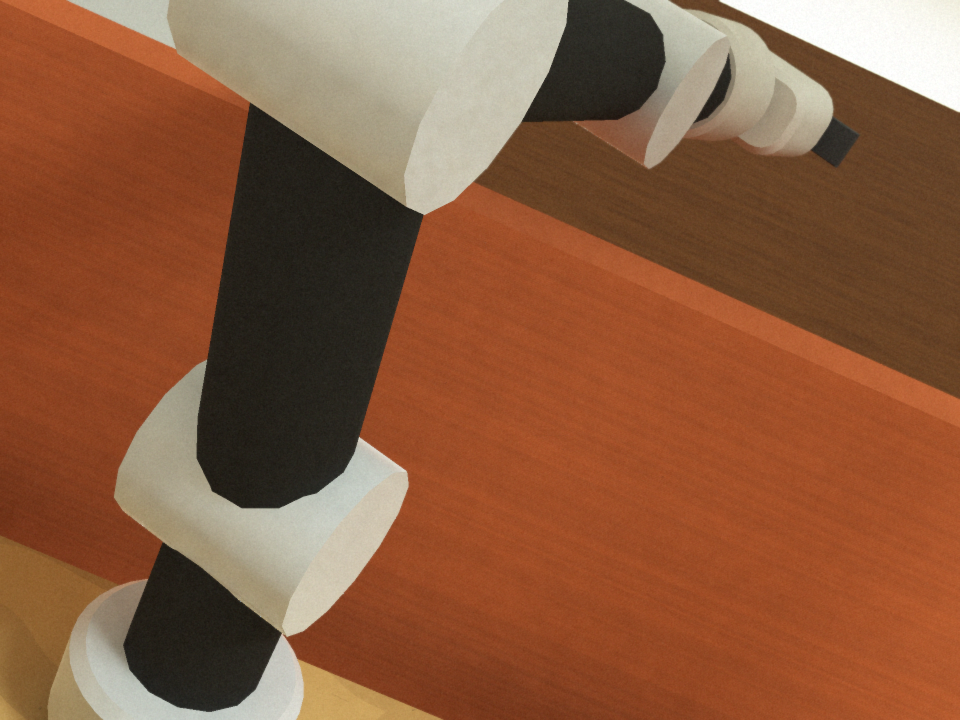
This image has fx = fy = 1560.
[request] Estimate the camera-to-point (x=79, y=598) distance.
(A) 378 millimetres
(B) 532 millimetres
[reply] B
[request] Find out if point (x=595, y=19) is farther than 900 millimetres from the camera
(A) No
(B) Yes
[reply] A
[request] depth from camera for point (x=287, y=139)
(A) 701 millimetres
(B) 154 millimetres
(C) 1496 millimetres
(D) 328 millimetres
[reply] D
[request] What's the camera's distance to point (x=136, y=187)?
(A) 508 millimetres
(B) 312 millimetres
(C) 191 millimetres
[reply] A
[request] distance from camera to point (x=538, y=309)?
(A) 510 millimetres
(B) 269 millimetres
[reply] A
